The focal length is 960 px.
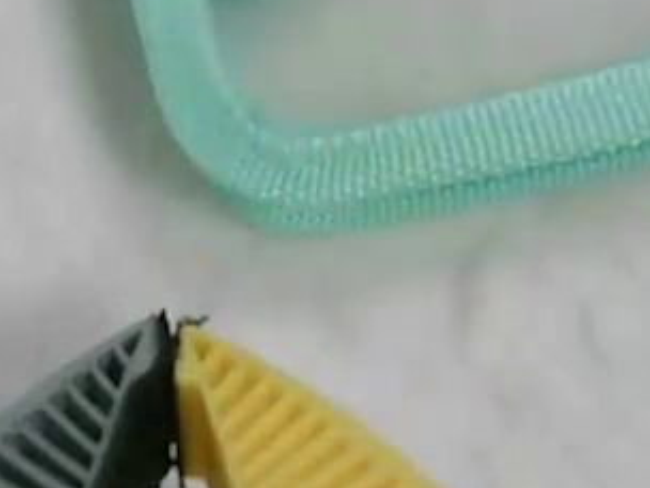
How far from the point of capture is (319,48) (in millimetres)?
161

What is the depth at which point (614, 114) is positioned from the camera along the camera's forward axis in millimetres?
153

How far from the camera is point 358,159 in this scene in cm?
15.3

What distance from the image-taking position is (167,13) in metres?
0.157

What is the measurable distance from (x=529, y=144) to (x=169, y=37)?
60 millimetres

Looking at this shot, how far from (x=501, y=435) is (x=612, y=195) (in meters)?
0.041

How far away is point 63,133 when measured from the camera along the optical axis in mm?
160

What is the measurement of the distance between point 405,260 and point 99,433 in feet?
0.206

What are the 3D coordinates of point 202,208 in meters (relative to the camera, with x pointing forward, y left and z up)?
(0.158, 0.020, 0.006)

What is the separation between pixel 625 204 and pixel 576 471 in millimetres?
41

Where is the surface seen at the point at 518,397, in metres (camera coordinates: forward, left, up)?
(0.153, -0.029, -0.023)

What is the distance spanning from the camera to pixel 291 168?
0.504 feet

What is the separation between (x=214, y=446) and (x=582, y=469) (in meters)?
0.064

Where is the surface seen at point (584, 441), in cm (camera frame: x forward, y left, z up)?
(15.2, -3.8, -2.9)

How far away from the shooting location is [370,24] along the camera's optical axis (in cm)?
16.2

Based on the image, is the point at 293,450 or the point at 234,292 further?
the point at 234,292

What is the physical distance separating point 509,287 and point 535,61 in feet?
0.123

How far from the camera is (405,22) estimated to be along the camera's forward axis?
16.2 centimetres

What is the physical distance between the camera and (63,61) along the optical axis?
0.162 metres

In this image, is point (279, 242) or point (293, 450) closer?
point (293, 450)

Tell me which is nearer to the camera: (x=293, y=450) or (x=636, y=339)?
(x=293, y=450)
